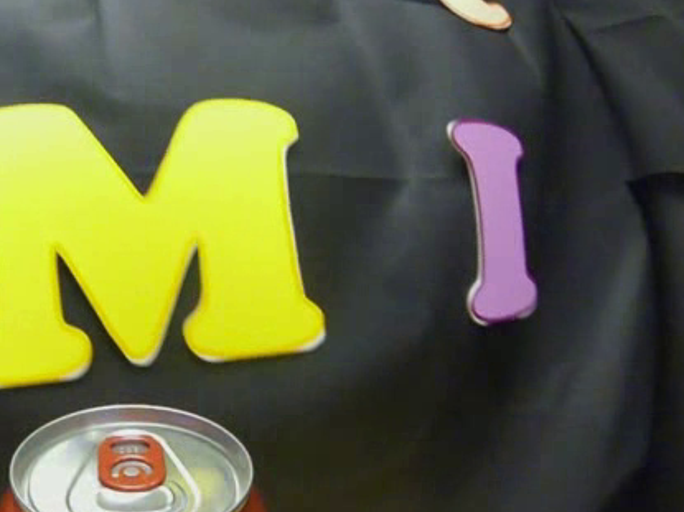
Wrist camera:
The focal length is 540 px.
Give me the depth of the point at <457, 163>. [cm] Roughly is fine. 67
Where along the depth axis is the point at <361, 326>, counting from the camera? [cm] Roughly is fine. 55
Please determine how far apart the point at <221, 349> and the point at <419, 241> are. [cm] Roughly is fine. 27
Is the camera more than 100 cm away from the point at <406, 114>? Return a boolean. False
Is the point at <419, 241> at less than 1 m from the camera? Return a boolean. True
